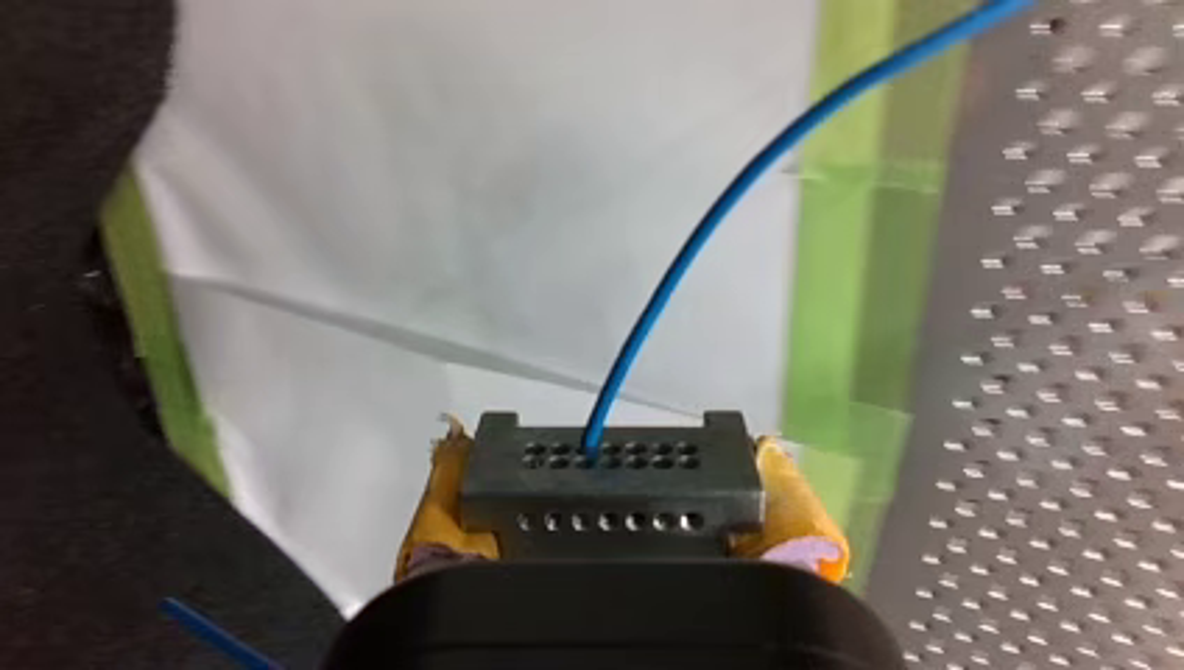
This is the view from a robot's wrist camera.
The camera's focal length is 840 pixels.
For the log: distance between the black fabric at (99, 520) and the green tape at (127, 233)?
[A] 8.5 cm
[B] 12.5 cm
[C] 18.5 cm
C

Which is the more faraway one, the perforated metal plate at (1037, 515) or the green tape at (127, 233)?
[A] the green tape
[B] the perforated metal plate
A

